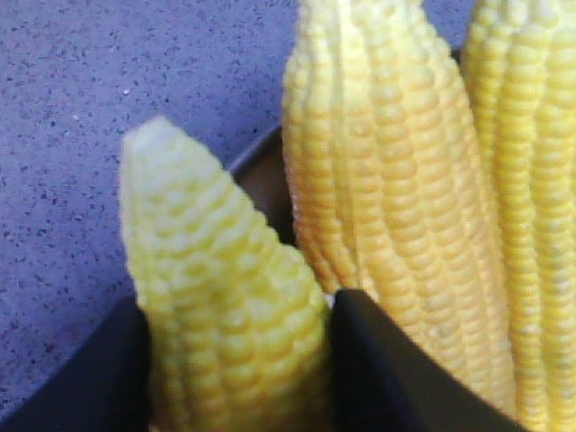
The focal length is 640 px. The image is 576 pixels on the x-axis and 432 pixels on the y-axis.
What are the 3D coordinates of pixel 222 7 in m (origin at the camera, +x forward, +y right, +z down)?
(0.342, -0.035, -0.113)

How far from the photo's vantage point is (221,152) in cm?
31.3

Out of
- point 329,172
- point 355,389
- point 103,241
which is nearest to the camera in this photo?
point 355,389

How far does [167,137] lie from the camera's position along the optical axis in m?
0.108

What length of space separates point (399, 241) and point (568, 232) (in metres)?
0.052

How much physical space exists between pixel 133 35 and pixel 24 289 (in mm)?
139

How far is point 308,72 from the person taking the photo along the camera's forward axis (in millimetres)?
135

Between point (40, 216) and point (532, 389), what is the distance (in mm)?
207

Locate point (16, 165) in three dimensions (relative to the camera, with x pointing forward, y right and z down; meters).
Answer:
(0.290, -0.125, -0.023)

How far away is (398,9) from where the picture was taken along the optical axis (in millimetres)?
128

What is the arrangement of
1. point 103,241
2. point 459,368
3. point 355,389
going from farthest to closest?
1. point 103,241
2. point 459,368
3. point 355,389

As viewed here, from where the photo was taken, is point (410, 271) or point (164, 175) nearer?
point (164, 175)

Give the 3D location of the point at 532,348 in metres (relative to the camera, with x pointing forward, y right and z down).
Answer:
(0.190, 0.068, 0.036)

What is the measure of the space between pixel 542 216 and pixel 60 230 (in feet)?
0.662

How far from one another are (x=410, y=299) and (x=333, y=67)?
56 millimetres

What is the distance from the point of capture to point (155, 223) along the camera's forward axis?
4.23 inches

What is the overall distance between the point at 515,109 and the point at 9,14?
10.33 inches

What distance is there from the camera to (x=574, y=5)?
14.7cm

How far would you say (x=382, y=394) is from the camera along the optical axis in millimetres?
87

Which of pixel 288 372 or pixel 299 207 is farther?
pixel 299 207

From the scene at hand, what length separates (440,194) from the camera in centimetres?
14.3

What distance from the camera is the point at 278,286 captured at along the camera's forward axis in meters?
0.112
